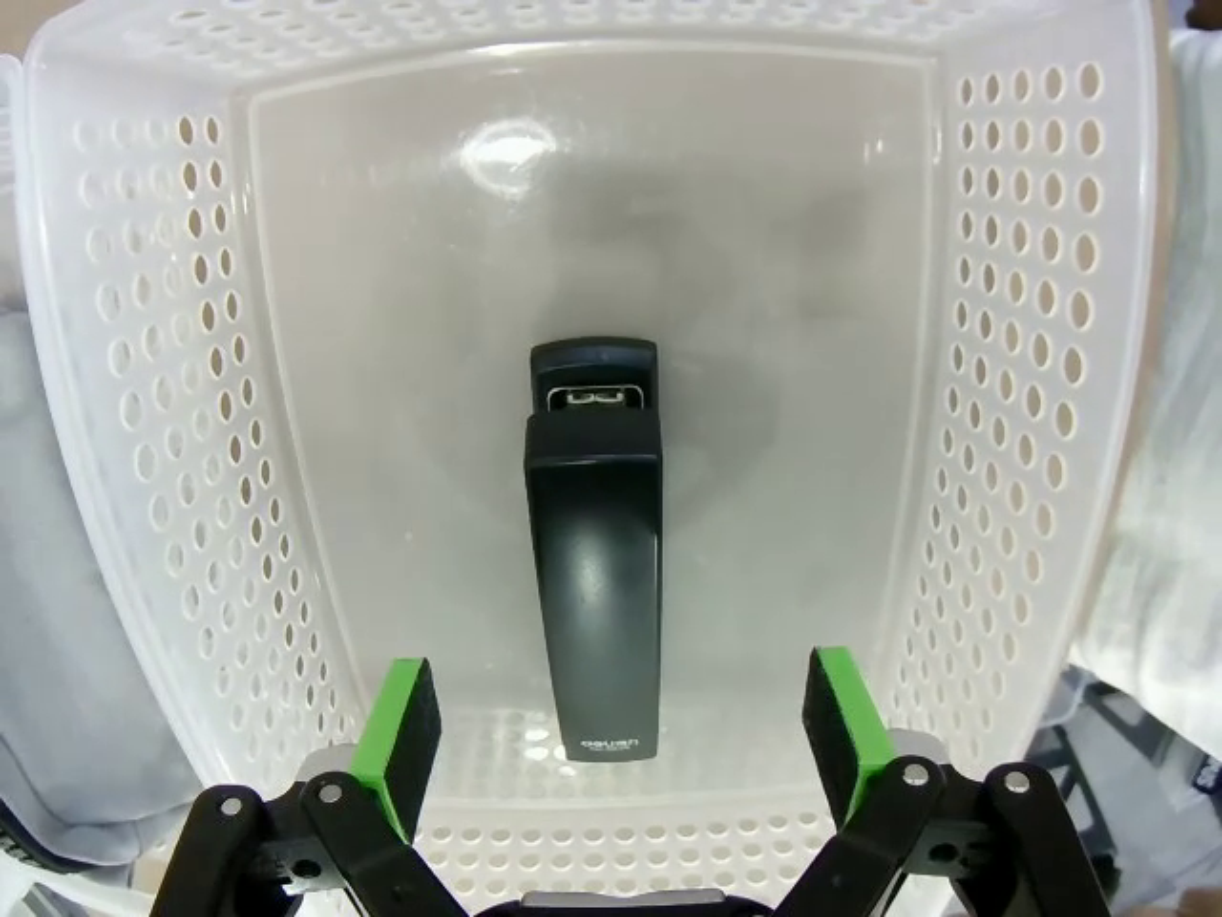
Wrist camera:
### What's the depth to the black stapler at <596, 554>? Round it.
6 in

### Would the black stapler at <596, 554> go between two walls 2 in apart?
yep

